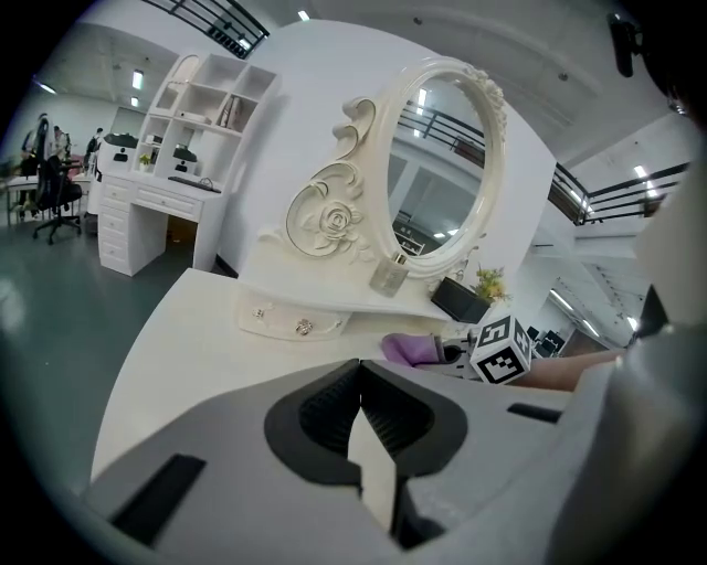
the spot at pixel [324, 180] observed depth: 0.264 m
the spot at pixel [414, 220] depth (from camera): 2.956 m
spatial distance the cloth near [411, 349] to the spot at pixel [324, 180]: 0.352 m
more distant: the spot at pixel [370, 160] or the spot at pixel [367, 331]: The spot at pixel [367, 331]
